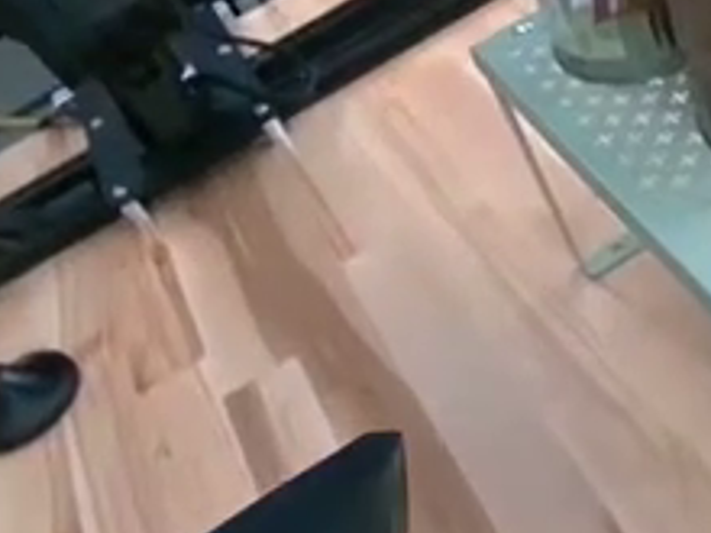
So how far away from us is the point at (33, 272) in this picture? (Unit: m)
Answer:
roughly 0.75 m
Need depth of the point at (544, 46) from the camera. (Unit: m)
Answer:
roughly 0.43 m
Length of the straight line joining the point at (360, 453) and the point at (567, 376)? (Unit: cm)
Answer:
roughly 39 cm
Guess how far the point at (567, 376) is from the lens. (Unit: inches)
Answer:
roughly 19 in
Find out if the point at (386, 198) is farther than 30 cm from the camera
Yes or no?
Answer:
yes
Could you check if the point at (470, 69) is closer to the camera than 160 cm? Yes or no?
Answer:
yes
